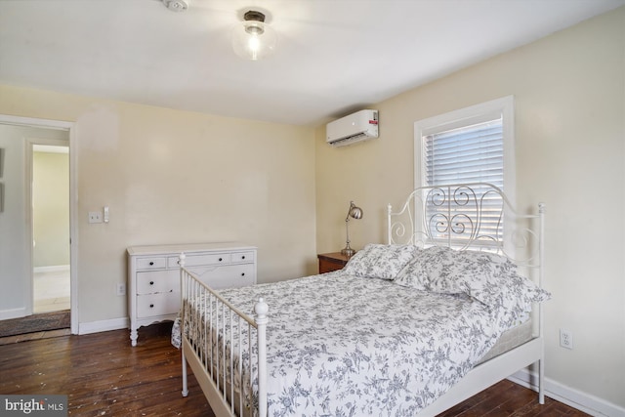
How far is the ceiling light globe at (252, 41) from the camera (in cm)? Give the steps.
Endpoints: (230, 41), (277, 41)
Physical size ≈ 27.7 cm
Size in pixels = 277 - 230 = 47 px
Focal length ≈ 330 px
Distance = focal length * physical size / size in pixels = 330 * 27.7 / 47 = 194.5 cm
